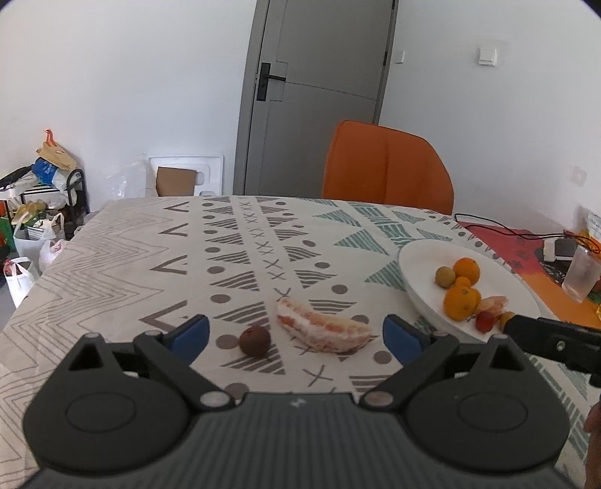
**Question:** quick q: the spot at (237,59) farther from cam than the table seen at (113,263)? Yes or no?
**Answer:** Yes

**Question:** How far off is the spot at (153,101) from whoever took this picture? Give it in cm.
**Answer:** 127.9cm

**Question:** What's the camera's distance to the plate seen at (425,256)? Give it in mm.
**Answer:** 337mm

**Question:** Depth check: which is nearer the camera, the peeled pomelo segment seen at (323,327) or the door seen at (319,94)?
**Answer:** The peeled pomelo segment

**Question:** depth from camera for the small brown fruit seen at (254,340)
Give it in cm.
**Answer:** 20.1cm

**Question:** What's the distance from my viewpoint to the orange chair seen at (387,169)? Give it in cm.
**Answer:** 82.8cm

